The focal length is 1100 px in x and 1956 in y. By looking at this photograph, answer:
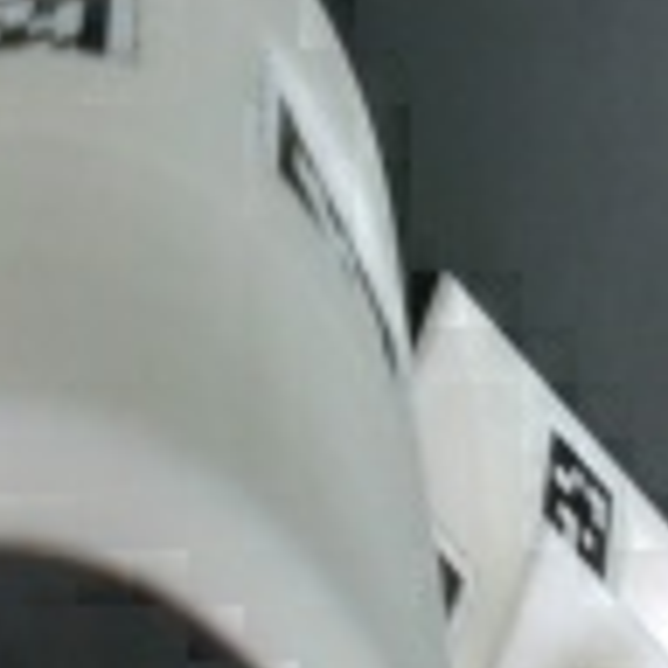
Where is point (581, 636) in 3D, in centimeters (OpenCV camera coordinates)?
(5.1, 3.5, 22.6)

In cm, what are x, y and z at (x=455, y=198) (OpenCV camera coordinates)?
(3.1, -1.9, 27.6)

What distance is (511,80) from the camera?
275mm

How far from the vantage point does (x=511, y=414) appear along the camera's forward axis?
27.0cm

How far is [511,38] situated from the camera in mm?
274

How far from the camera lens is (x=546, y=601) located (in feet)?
0.734

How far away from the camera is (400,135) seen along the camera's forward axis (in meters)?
0.271

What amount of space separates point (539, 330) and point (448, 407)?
3.1 cm

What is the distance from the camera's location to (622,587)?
27.8 centimetres

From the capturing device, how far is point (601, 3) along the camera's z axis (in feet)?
0.912

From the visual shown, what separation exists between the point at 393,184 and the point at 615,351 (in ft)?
0.217

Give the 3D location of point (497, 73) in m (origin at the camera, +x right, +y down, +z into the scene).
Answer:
(0.041, -0.037, 0.275)

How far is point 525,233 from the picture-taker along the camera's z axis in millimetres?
280

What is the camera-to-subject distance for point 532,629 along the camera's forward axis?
22.4 cm
